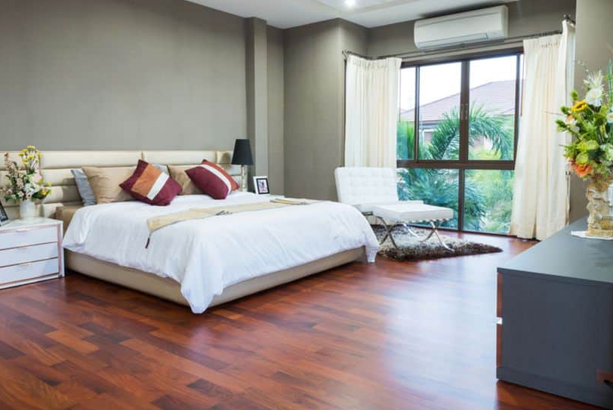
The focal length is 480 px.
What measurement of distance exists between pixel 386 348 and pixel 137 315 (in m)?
1.59

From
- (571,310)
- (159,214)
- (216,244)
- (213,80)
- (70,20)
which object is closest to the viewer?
(571,310)

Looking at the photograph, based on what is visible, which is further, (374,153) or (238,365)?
(374,153)

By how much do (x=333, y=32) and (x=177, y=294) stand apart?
427 cm

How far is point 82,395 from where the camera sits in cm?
207

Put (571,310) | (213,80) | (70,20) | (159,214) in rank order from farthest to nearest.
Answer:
(213,80)
(70,20)
(159,214)
(571,310)

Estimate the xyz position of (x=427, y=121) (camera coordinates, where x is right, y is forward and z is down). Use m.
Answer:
(1.63, 6.38, -1.12)

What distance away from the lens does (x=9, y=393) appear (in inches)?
82.0

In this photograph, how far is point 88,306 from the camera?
3.26 meters

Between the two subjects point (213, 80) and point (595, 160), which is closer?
point (595, 160)

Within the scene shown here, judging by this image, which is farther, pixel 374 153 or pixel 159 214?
pixel 374 153

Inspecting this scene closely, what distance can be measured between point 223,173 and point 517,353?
368 centimetres

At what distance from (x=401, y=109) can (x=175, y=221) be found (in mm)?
4234

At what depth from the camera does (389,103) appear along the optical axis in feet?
20.8

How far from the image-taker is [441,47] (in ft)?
19.4

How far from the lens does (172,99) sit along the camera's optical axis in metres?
5.31

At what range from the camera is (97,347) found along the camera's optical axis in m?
2.56

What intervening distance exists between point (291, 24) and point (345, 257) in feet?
11.8

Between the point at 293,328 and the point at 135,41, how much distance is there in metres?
3.62

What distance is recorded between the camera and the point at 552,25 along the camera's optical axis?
521 cm

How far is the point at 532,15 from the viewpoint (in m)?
5.33

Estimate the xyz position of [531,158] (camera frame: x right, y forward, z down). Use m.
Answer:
(2.54, 5.37, -0.53)

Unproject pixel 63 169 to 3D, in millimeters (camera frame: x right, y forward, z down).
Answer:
(-2208, 4315, -324)
